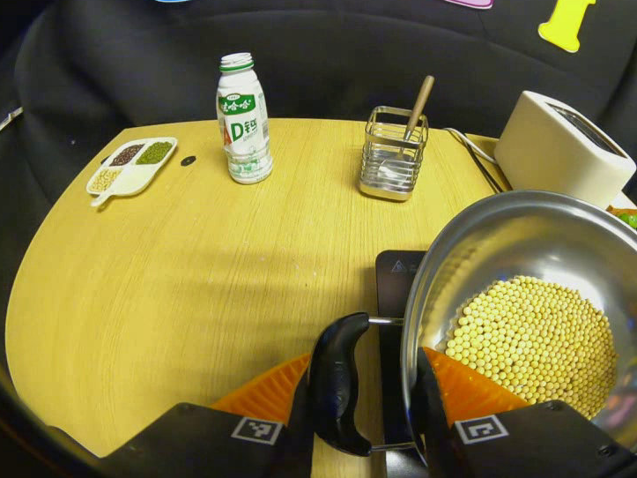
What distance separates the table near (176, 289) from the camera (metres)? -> Estimated at 0.290m.
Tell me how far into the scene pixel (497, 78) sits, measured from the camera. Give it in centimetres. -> I'd estimate 44.3cm.
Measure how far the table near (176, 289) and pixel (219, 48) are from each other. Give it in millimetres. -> Estimated: 546mm.
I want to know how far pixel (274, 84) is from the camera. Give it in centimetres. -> 53.5cm from the camera.
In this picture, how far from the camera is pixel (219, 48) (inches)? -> Roughly 17.7in.
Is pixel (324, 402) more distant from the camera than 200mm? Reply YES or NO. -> NO.
